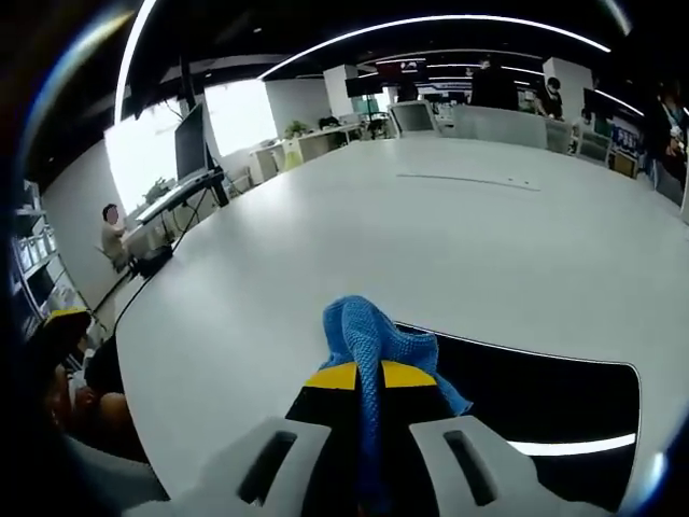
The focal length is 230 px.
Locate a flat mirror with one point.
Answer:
(538, 404)

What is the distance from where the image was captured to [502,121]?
27.58 inches

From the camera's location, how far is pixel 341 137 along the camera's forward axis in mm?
3915

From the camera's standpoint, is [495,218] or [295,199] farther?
[295,199]

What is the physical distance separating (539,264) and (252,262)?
32.5 cm

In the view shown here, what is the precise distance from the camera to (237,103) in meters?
3.394

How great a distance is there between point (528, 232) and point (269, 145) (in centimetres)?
478.6

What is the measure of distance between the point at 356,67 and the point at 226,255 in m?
7.012

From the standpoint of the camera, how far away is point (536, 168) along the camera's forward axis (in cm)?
41.0

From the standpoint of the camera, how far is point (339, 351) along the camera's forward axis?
128 mm

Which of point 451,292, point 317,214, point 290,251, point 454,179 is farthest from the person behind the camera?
point 454,179

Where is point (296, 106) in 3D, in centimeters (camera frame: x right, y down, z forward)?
(-155.6, -387.1, 451.9)

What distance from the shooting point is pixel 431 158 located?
0.536 m

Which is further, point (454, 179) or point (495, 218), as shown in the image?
point (454, 179)

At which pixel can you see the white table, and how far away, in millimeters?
(431,238), 236 millimeters

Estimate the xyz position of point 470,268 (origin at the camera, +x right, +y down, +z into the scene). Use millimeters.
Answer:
(100, 6, 187)

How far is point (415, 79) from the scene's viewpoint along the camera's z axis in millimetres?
1989

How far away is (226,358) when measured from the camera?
6.06 inches

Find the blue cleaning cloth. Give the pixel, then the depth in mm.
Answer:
(371, 334), 118 mm

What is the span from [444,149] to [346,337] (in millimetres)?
714
